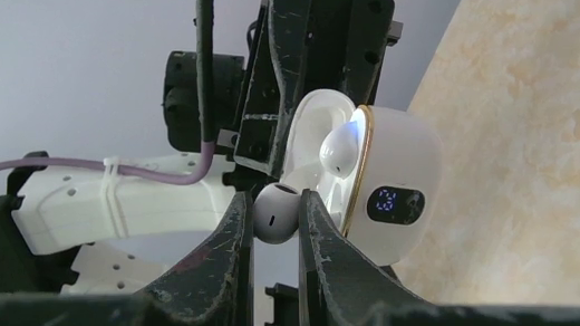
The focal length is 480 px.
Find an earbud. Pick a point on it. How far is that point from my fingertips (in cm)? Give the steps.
Where the fingertips would meet: at (281, 200), depth ≈ 14.9 cm
Earbud: at (279, 198), depth ≈ 14.1 cm
Forward = object depth - fingertip depth = 14.1 - 14.9 = -0.8 cm
Right of the fingertips ≈ -0.1 cm
Down from the fingertips ≈ -0.2 cm
Total distance = sqrt(forward^2 + right^2 + down^2) = sqrt((-0.8)^2 + (-0.1)^2 + (-0.2)^2) = 0.8 cm
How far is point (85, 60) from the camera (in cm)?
69.5
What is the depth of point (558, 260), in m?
0.370
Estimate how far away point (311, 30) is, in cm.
25.6
